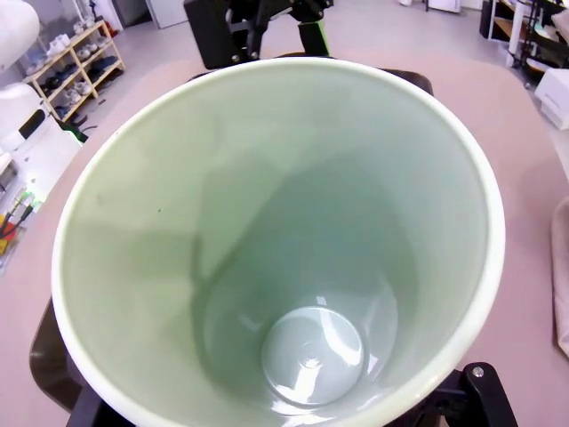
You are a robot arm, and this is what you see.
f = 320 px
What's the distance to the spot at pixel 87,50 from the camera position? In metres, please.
It's 2.205 m away.
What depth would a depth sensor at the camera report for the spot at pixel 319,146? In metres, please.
Estimated at 0.122 m.
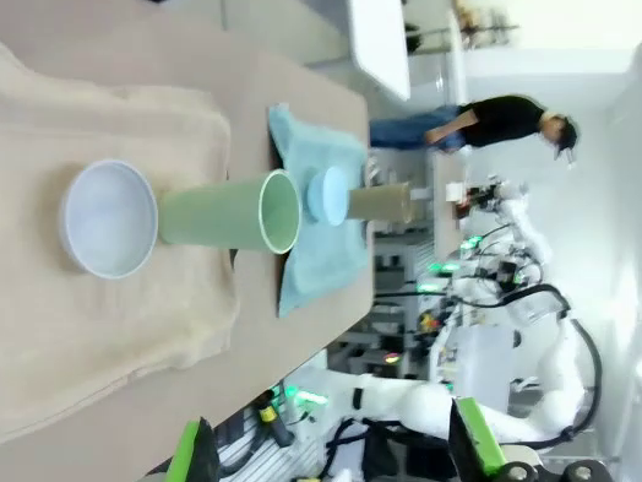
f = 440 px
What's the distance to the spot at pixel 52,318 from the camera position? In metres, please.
It's 0.400 m away.
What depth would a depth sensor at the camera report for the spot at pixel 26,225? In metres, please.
Estimated at 0.368 m.
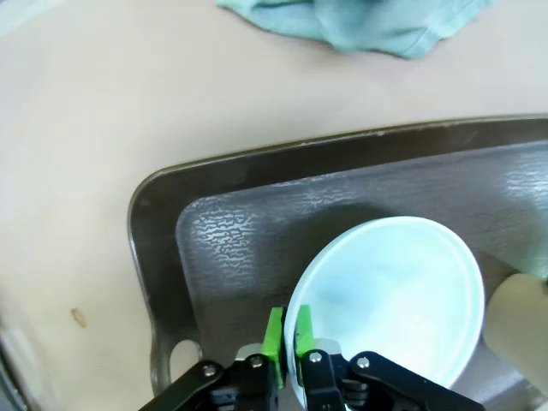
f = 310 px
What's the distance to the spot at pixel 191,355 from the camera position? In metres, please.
It's 0.178 m away.
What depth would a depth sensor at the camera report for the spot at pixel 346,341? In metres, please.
Estimated at 0.153 m.
